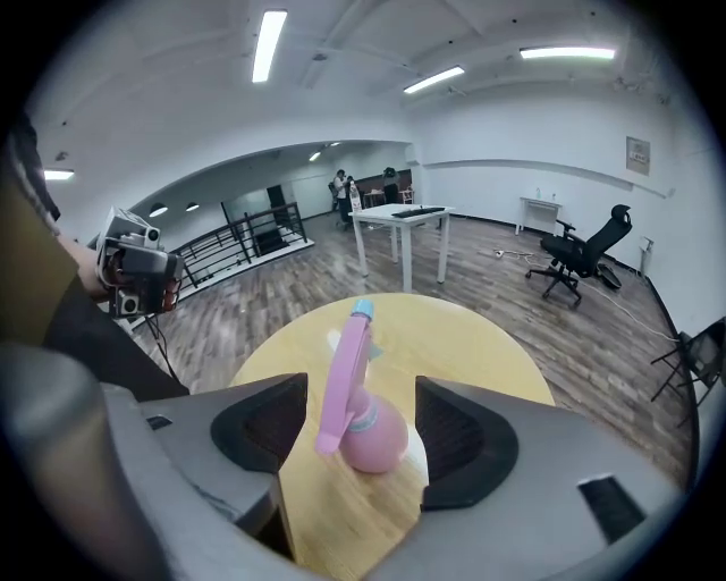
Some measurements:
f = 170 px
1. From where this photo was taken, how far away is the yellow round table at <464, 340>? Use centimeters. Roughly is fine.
about 33 cm
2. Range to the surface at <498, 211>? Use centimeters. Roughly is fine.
about 337 cm
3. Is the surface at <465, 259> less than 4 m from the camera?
yep
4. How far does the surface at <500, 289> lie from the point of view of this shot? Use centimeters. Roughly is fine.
about 161 cm
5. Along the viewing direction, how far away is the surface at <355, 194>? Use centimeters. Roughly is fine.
about 169 cm
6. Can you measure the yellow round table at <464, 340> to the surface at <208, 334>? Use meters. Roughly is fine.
about 2.62 m
